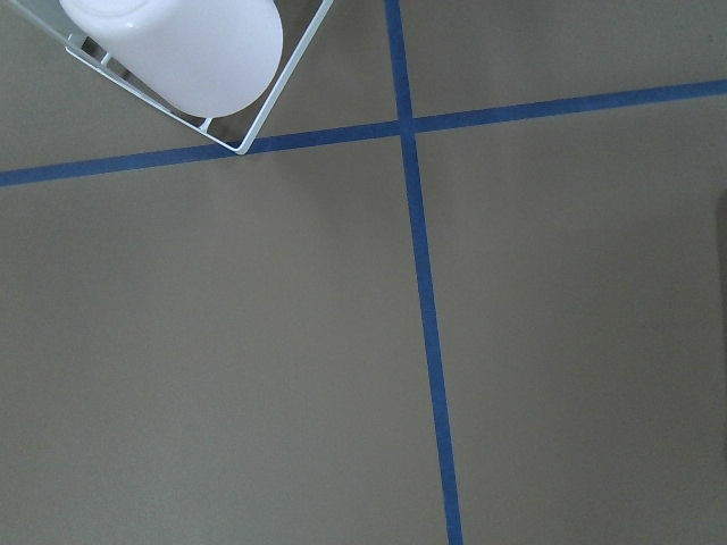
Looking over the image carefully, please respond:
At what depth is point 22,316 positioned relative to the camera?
1.187 feet

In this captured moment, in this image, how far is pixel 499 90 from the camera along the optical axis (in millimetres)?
349

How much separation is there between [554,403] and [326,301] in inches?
6.66

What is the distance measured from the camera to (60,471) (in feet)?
1.202

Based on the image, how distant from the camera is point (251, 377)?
36.1 cm

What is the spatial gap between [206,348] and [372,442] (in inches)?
5.13

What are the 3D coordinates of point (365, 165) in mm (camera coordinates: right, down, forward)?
(1, -74, 353)

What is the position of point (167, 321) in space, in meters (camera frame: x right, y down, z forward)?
(-0.134, 0.032, 0.360)

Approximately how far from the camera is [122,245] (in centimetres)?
35.8

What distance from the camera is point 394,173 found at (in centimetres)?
35.3

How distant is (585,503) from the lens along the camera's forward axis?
1.182ft

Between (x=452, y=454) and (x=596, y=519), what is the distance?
4.27 inches

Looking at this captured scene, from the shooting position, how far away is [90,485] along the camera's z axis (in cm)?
36.6

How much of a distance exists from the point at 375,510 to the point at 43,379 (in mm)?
246

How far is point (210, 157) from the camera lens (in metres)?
0.354

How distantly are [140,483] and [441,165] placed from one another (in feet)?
0.985

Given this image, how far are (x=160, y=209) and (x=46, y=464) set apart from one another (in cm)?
19.6

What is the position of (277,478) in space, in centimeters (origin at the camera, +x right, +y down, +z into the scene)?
(-5.9, 14.0, 36.3)
